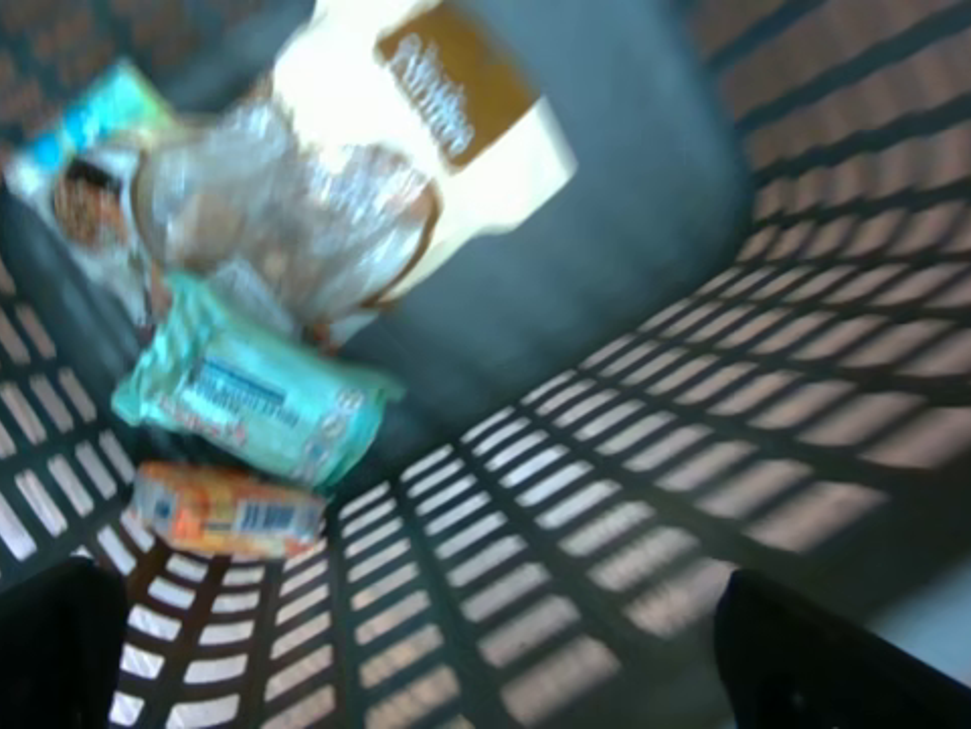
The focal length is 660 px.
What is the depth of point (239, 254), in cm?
31.1
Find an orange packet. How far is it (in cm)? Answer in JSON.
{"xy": [231, 513], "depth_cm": 29.7}
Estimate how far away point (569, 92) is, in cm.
35.3
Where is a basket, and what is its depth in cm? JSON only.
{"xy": [816, 266], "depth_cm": 28.7}
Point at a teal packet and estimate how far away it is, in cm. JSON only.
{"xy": [251, 395], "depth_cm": 30.9}
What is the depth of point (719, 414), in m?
0.236
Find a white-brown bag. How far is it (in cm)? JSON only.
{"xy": [411, 142], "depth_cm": 30.8}
